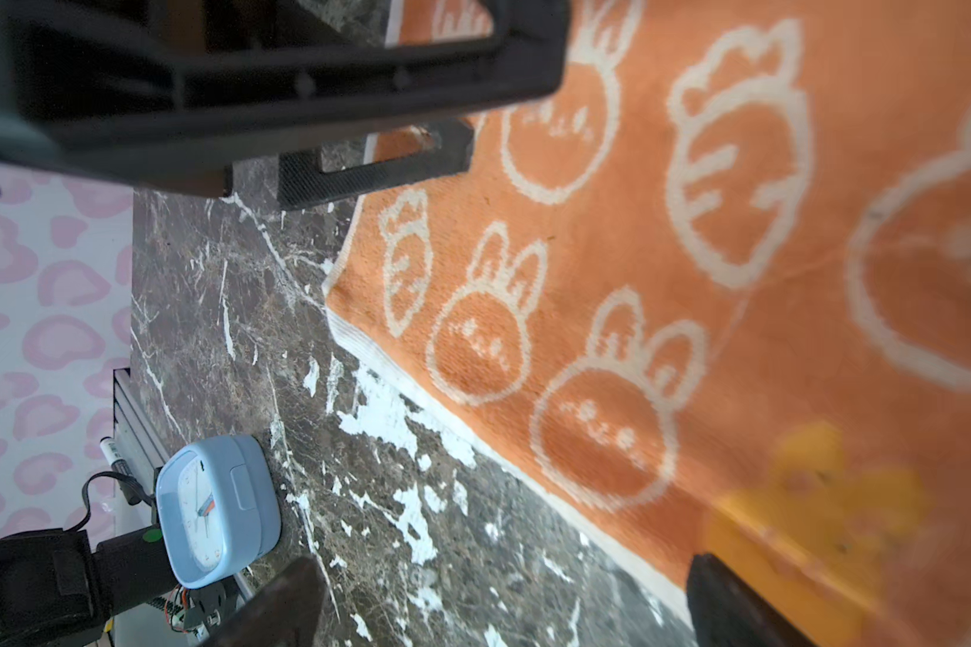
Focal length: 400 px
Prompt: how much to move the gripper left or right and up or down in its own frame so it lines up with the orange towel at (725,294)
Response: right: 67 mm / up: 50 mm

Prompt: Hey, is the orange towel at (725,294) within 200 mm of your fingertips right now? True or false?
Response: true

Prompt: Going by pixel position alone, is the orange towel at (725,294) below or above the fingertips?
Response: above

